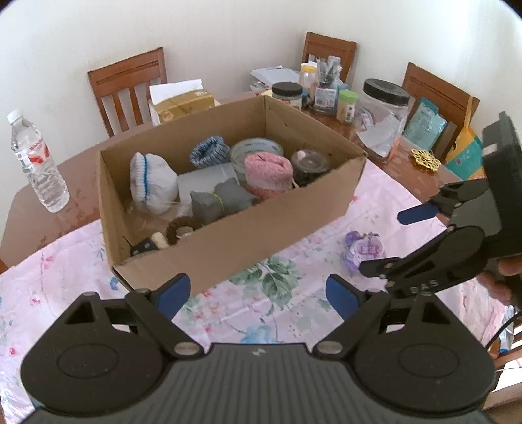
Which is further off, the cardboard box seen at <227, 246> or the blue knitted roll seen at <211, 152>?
the blue knitted roll
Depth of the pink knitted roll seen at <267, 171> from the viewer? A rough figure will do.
about 11 in
